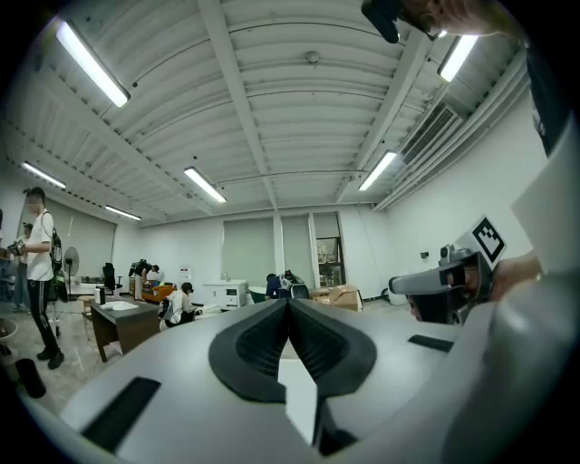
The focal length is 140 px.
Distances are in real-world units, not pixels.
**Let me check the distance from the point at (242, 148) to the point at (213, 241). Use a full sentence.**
The direct distance between the point at (242, 148) and the point at (213, 241) works out to 277 cm.

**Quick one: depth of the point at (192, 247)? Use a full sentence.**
Along the camera's viewing axis, the point at (192, 247) is 355 cm out.

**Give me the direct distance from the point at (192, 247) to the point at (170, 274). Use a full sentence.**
Measured point to point, the point at (192, 247) and the point at (170, 274) are 114 cm apart.

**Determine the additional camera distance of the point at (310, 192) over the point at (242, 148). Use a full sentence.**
Relative to the point at (242, 148), the point at (310, 192) is further back by 151 cm.

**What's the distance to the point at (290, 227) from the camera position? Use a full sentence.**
From where the picture was taken, the point at (290, 227) is about 381 cm away.

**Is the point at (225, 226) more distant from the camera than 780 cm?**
no

